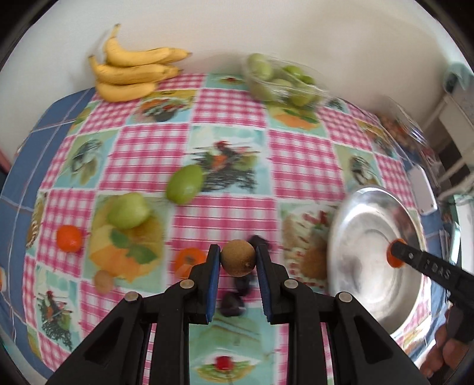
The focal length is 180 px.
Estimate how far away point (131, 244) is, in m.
0.18
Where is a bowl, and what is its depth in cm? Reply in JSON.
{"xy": [300, 94], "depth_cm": 28.6}
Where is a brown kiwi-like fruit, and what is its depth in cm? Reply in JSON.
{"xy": [237, 254], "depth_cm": 11.4}
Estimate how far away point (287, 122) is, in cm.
29.1
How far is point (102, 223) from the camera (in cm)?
18.7
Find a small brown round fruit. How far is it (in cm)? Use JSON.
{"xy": [104, 284], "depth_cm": 14.1}
